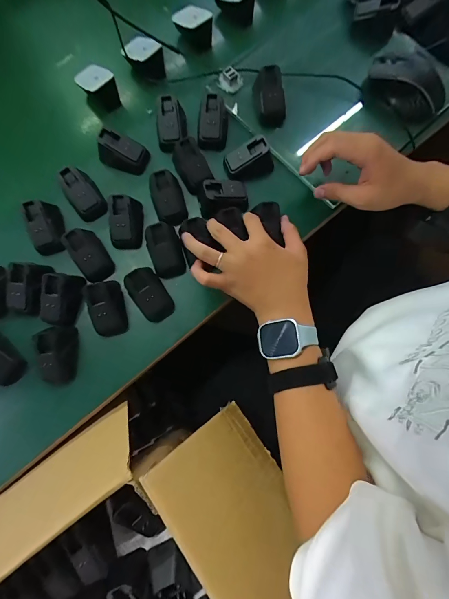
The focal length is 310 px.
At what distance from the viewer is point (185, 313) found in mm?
427

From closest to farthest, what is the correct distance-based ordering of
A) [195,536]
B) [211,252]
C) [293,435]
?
[195,536]
[293,435]
[211,252]

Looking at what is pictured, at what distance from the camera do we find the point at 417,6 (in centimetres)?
47.2

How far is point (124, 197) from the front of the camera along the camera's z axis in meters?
0.416

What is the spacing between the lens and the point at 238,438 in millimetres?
405

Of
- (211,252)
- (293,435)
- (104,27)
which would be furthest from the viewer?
(104,27)

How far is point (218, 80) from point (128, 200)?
247mm

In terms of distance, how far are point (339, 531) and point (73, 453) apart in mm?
304

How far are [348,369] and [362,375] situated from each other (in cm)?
3.3

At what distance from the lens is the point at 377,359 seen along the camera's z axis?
350mm

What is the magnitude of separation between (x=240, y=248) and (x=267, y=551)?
32.8 centimetres

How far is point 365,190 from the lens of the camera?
37.4 cm

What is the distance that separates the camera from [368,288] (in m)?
0.498

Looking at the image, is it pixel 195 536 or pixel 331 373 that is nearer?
pixel 195 536

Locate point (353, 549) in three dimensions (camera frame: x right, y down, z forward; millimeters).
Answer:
(91, 177, 219)

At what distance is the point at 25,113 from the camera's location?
2.230ft

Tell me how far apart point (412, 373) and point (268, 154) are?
32.4 centimetres

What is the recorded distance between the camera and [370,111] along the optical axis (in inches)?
18.39

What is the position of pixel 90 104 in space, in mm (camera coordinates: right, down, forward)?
(-219, -319, 505)

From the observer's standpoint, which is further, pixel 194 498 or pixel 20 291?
pixel 20 291

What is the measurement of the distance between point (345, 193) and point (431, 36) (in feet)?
1.089

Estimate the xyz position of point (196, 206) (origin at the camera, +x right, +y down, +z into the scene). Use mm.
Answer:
(-42, -138, 460)

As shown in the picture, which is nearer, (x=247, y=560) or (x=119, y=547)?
(x=247, y=560)
